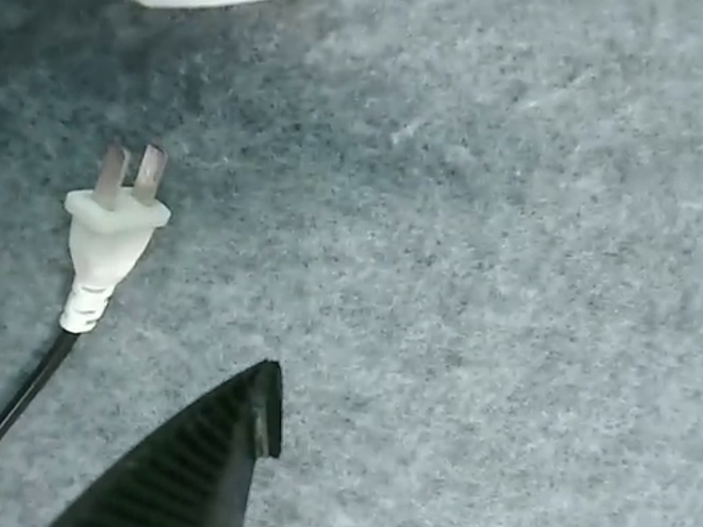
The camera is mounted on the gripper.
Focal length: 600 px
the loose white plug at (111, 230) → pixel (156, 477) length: 0.07m
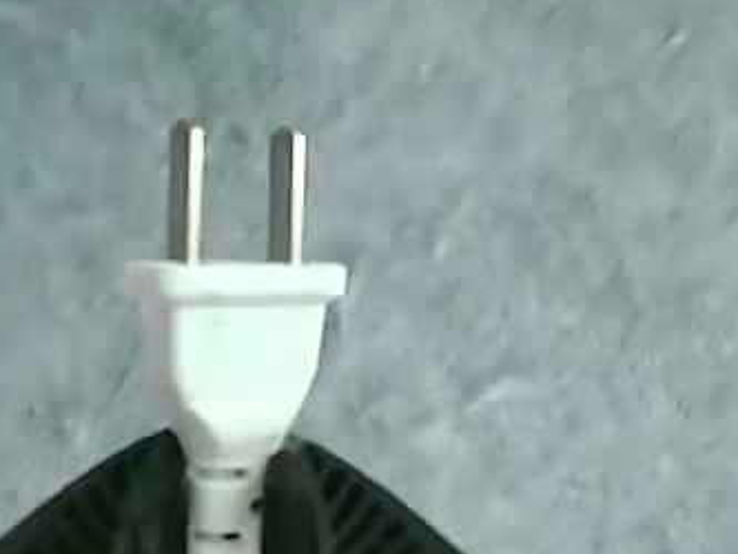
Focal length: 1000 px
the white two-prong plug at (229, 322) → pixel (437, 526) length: 0.15m
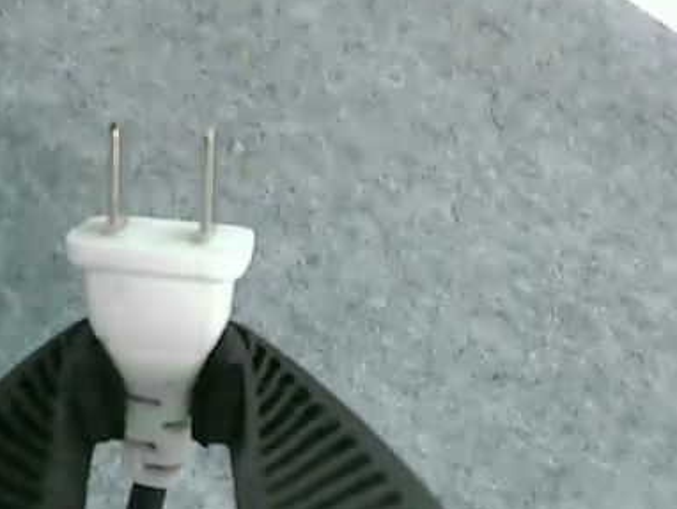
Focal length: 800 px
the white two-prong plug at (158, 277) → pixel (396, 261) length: 0.18m
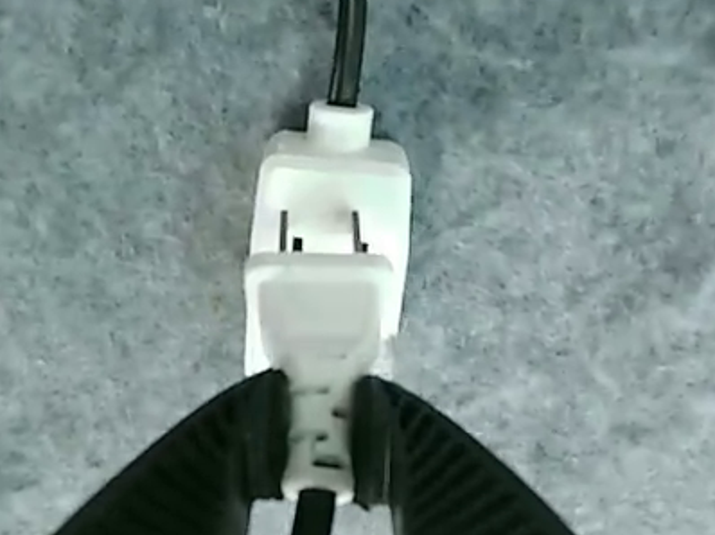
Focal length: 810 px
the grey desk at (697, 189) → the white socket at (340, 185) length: 0.09m
